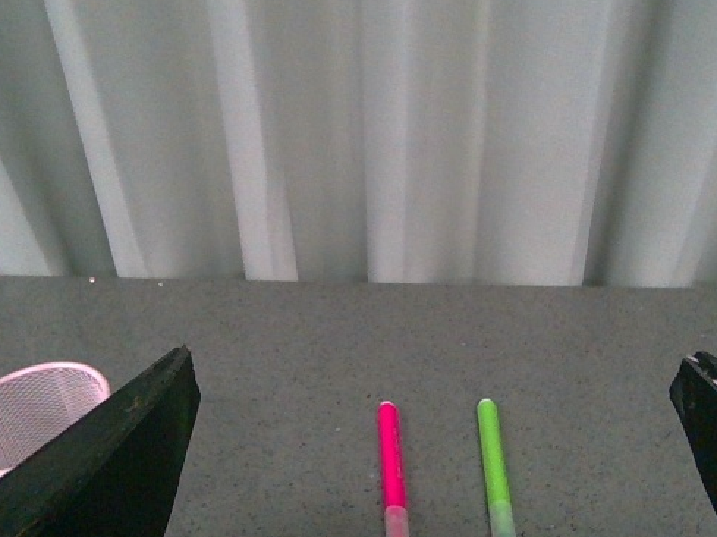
Query: What's the distance between the gripper's fingertips and the green marker near x=497, y=479? Use a full sentence.
Result: The green marker near x=497, y=479 is located 35.5 cm from the end effector's fingertips.
Query: you need to point at the pink pen near x=392, y=480 - up or down in your camera picture? Use a full sentence.
Result: To point straight at the pink pen near x=392, y=480, the robot's hand shifts in its camera picture down.
Query: what's the forward distance to the pink pen near x=392, y=480 from the fingertips along the gripper's axis
Use a full sentence.
Result: The gripper's remaining advance to be level with the pink pen near x=392, y=480 is 19.7 cm.
